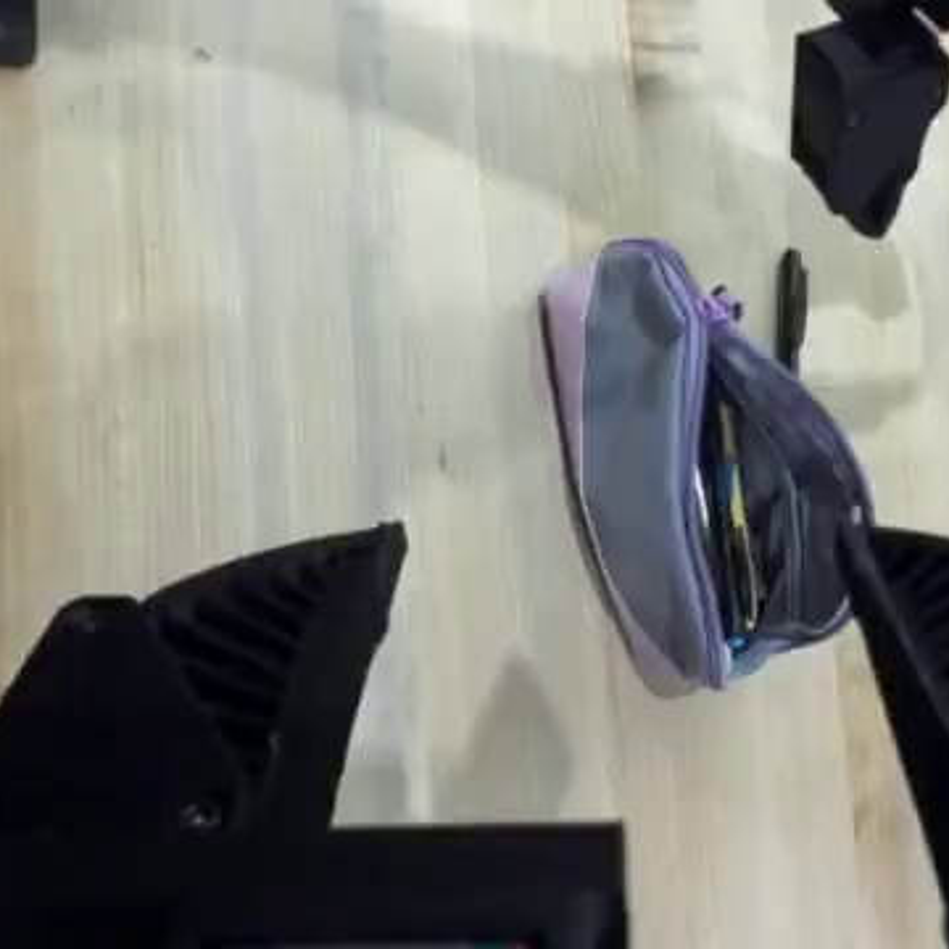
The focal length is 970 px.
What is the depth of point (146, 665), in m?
0.13
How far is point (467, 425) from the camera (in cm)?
47.2
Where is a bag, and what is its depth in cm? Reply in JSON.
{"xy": [673, 512], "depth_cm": 42.6}
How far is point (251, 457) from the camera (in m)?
0.43
